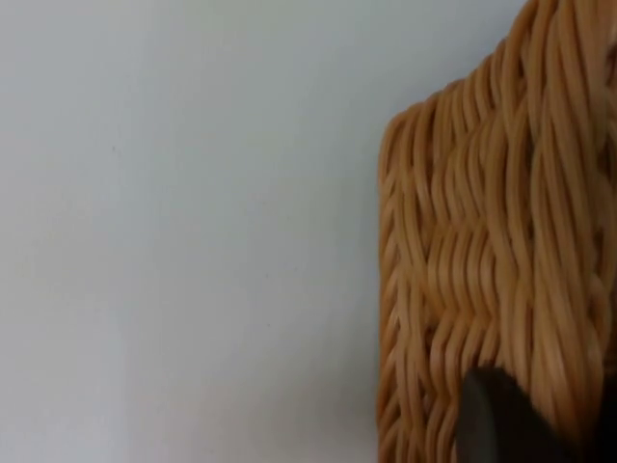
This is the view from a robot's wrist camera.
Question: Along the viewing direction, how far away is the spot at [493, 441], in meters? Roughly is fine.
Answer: 0.08

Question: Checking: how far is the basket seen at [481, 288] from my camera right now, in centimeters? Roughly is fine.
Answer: 11

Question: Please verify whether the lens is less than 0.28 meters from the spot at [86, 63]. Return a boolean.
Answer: true

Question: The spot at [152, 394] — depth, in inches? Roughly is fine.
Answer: 6

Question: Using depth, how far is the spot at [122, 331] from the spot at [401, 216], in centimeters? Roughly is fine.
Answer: 8

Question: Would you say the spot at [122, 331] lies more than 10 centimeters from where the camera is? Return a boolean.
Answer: true

